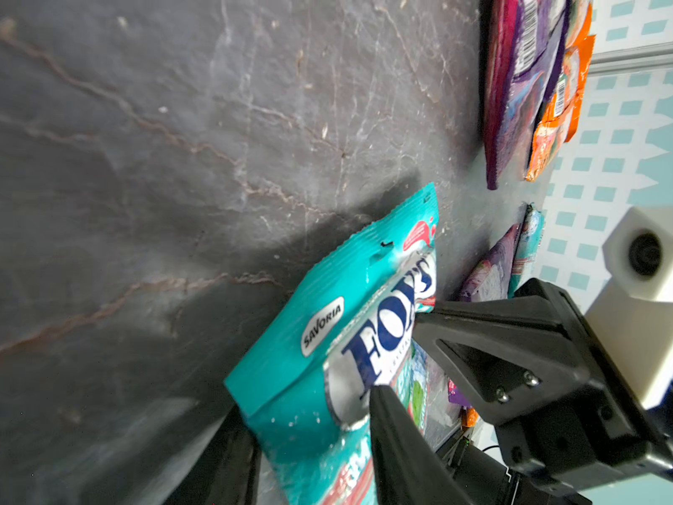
In this picture, how far from the camera is the teal bag at (x=335, y=346)? Report lengths in cm. No need to be exact.
That's 9 cm.
Aligning with the teal bag at (x=335, y=346). Lateral correction? Vertical correction? Report lengths in cm. No need to be exact.
Correction is 1 cm to the right and 2 cm up.
